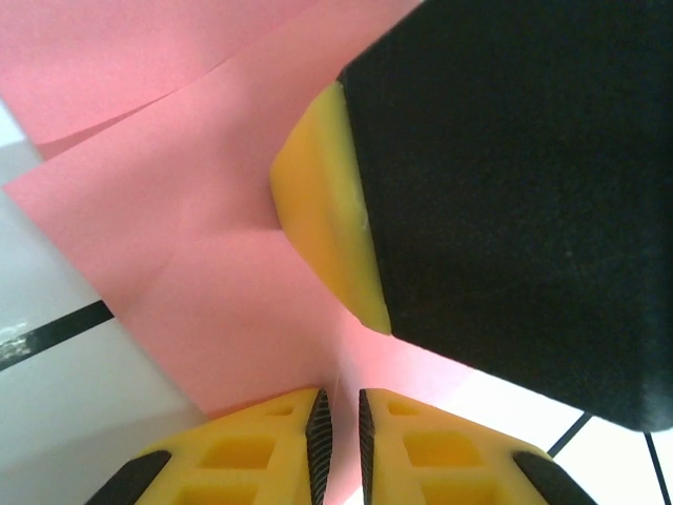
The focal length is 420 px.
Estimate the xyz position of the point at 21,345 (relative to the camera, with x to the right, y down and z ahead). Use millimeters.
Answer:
(-53, 15, 69)

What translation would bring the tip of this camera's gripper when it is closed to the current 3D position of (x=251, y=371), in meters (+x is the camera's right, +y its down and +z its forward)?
(-0.019, -0.010, -0.007)

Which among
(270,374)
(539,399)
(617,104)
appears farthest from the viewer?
(539,399)

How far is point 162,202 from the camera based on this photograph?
0.079 m

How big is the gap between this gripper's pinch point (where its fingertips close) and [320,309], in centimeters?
2.2

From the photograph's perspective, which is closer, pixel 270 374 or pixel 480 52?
pixel 480 52

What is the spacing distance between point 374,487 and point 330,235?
45 mm

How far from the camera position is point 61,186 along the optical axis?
7.2 centimetres

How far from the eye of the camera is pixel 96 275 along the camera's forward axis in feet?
0.244

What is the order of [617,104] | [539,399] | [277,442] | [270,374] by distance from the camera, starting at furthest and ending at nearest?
[539,399]
[270,374]
[277,442]
[617,104]

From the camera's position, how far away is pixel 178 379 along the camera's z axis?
81 mm

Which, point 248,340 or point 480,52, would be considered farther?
point 248,340

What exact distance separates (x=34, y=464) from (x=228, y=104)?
74 millimetres

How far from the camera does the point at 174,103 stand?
3.16 inches

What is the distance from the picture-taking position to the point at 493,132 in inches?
1.61

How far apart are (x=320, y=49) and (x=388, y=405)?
79 mm

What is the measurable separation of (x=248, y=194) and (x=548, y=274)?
6.1 centimetres

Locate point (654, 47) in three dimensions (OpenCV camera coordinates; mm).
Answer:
(25, -16, 33)

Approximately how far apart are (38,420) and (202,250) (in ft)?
0.131

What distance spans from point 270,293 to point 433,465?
4.5 centimetres

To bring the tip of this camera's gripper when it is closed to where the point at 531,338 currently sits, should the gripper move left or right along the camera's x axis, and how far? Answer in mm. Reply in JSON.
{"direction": "right", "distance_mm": 21}

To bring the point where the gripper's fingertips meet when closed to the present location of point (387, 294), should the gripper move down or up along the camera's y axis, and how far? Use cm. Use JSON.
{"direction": "up", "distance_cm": 2.9}

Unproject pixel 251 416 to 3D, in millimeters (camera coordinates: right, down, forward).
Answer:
(-15, 29, 76)

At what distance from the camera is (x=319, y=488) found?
8.4cm

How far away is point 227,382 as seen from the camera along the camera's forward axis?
0.085m

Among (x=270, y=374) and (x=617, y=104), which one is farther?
(x=270, y=374)

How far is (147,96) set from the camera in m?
0.078
